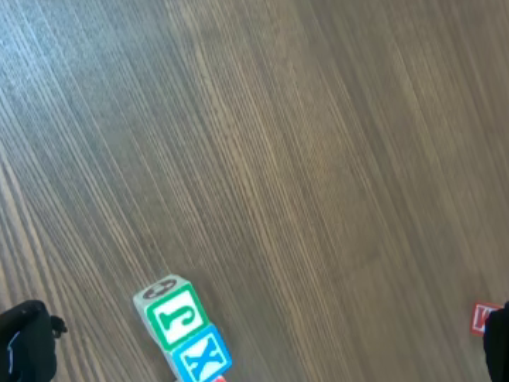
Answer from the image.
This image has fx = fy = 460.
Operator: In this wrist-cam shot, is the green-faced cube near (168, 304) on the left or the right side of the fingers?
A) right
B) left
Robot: B
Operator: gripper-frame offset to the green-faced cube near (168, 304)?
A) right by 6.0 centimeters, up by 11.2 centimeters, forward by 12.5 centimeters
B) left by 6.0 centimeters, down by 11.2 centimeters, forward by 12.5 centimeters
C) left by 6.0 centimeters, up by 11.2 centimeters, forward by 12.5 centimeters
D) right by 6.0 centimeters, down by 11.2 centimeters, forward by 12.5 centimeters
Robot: B
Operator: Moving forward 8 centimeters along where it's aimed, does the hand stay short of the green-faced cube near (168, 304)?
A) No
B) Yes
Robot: B
